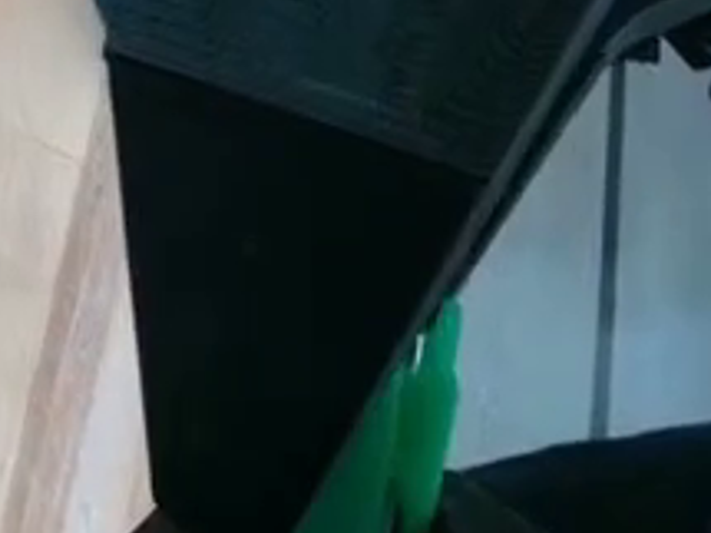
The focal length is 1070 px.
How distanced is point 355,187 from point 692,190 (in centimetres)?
305.2

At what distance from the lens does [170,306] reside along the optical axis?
0.080 m

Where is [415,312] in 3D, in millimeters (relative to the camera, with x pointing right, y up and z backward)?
(4, -3, -75)

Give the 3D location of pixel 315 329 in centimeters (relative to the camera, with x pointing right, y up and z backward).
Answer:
(-0.3, -0.5, -7.7)

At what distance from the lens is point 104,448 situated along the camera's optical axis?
1.123 feet

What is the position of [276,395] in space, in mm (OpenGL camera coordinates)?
(-6, -10, -80)

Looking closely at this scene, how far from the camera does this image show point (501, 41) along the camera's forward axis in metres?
0.069

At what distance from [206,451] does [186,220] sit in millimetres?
19

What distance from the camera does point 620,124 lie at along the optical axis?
2.716 m

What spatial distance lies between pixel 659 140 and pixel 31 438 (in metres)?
2.719

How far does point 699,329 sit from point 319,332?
2.938 metres

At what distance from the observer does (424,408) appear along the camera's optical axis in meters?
0.091

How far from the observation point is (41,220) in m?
0.338

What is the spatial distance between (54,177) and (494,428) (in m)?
1.815

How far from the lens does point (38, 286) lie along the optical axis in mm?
332

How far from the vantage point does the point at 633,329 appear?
102.48 inches

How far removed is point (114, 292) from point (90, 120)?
60 mm

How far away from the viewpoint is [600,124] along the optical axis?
262.3 centimetres
